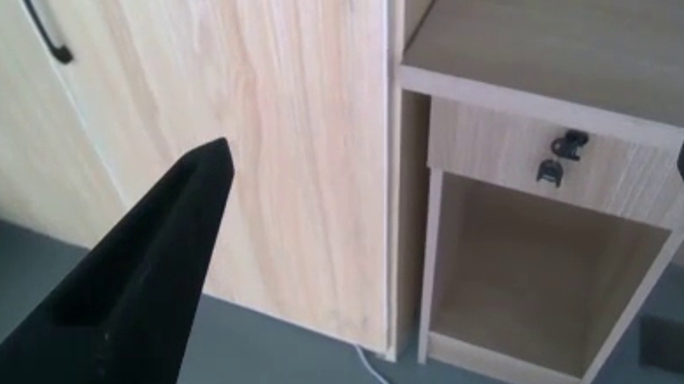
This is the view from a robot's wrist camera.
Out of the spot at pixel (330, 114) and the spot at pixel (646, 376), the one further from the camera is the spot at pixel (646, 376).
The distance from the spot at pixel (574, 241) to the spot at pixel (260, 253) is 56.5 cm.
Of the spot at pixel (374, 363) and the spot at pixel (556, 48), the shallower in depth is the spot at pixel (556, 48).
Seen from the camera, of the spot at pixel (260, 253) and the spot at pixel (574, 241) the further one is the spot at pixel (574, 241).
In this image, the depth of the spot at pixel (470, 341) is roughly 93.4 cm.
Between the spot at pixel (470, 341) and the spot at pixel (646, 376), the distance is 33.4 cm.
